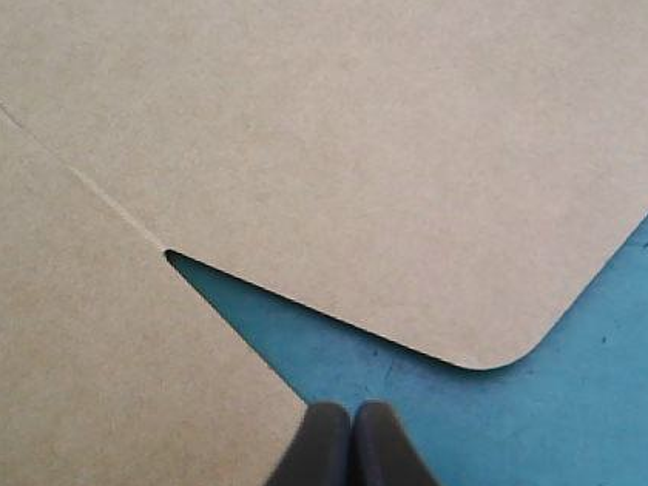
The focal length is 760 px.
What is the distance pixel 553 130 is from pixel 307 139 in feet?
0.239

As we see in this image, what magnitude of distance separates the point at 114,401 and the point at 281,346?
0.048m

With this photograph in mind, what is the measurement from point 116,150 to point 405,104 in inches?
3.52

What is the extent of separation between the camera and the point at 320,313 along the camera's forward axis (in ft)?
0.706

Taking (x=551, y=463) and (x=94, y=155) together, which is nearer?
(x=551, y=463)

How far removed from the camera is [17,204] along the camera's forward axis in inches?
9.21

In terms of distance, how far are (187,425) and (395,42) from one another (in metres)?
0.131

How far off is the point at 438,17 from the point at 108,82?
0.347ft

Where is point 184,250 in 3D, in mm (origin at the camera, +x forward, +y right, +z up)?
(224, -41, -2)

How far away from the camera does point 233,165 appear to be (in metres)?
0.231

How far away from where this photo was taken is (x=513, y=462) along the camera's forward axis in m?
0.199

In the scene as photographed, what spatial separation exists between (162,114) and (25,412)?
9.6 centimetres

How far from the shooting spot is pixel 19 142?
241 mm

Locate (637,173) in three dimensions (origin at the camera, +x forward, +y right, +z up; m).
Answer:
(0.218, 0.090, 0.020)

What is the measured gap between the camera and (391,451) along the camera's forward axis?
100 mm

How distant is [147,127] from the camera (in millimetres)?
238

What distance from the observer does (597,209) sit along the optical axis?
21.6 cm

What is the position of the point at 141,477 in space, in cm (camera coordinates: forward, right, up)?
(20.4, -4.9, -6.3)

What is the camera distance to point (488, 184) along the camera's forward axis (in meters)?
0.221
